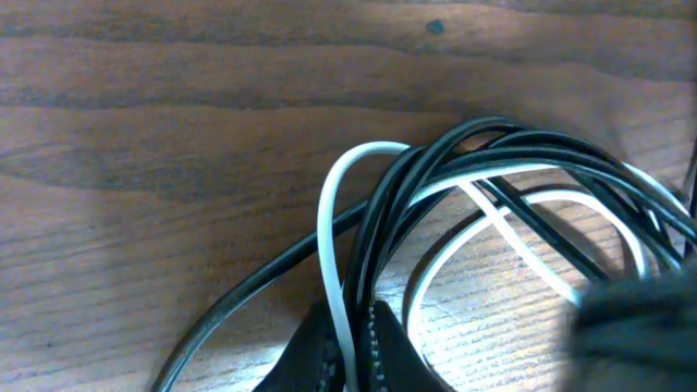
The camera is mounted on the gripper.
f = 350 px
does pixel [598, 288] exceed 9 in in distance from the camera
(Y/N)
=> N
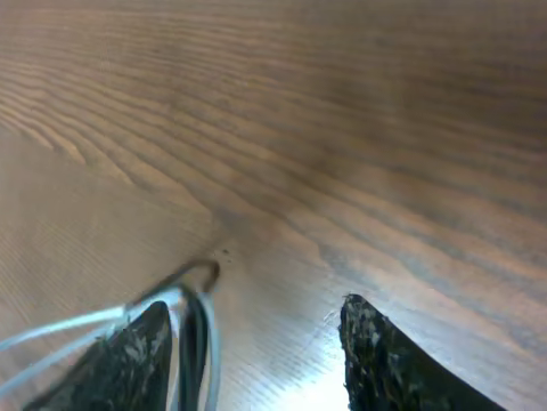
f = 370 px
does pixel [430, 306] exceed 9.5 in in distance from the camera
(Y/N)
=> N
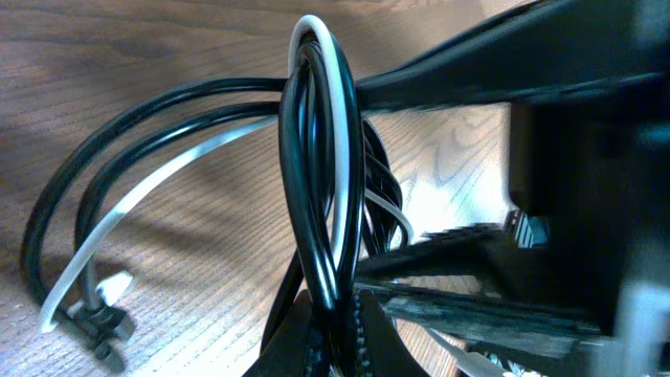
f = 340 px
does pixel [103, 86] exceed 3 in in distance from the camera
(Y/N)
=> Y
